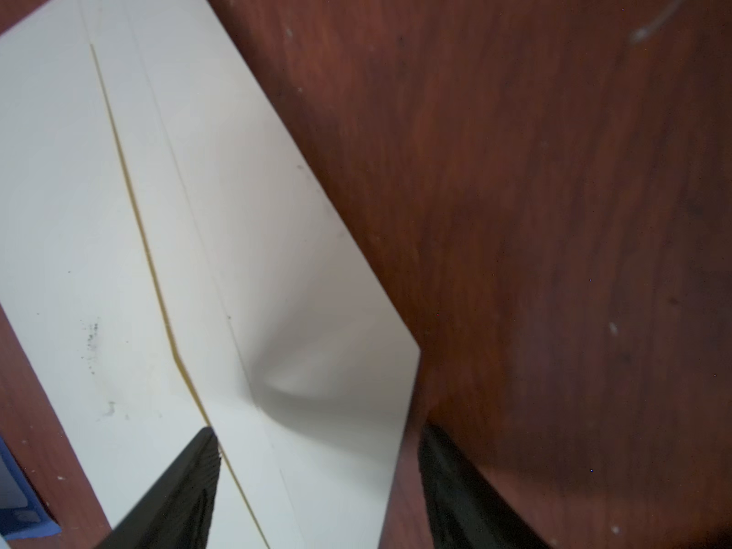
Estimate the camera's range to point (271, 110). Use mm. 76 mm
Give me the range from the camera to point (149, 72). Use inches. 3.0 in
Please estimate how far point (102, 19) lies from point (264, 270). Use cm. 7.9 cm
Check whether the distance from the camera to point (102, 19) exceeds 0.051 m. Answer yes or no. yes
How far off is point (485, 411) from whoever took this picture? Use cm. 9.4 cm
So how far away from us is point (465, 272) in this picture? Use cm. 8.3 cm
